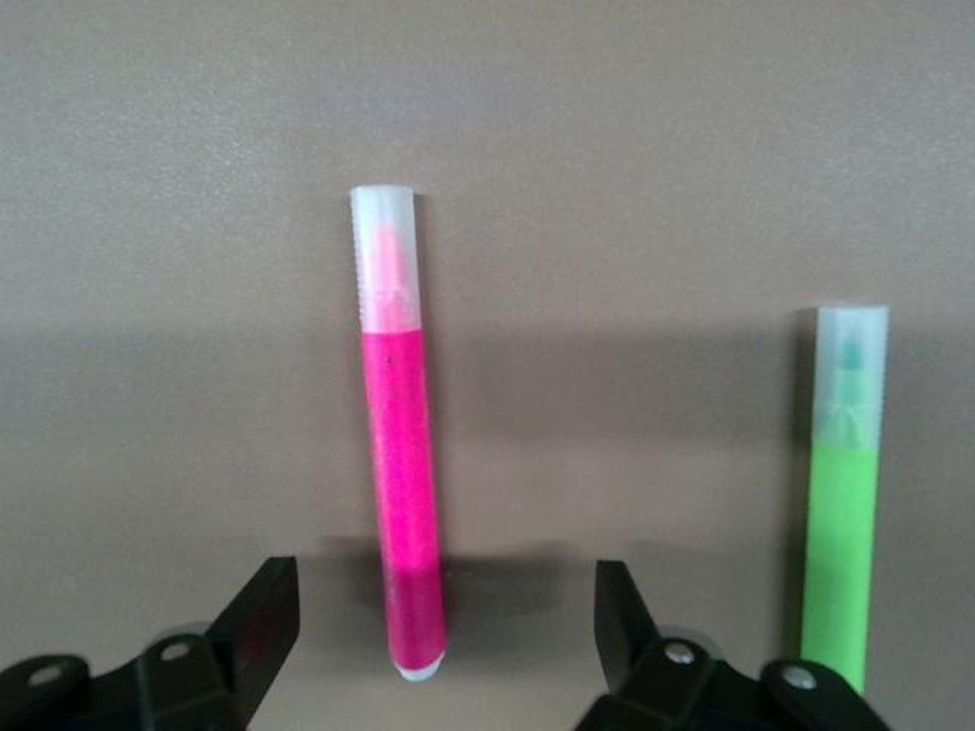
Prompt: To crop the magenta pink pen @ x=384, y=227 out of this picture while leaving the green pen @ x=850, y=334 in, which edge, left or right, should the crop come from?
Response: left

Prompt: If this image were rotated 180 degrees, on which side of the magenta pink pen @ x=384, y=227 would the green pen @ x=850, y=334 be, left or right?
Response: left

